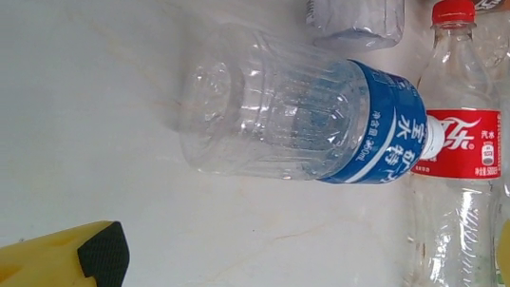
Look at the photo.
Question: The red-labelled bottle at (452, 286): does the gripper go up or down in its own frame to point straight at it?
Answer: Down.

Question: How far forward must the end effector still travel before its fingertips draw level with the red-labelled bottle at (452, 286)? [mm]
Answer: 107 mm.

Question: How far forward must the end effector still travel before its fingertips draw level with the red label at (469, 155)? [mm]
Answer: 135 mm.

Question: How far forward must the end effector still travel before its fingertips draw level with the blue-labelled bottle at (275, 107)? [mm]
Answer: 65 mm.

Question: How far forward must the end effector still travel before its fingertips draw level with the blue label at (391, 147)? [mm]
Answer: 88 mm.

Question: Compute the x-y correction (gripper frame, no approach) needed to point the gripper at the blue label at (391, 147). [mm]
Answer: 41 mm right / 30 mm down.

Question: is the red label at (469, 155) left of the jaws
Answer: No.

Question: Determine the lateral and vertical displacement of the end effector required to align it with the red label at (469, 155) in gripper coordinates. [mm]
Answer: 105 mm right / 66 mm down.

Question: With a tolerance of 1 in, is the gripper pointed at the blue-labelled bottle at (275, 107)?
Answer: Yes.

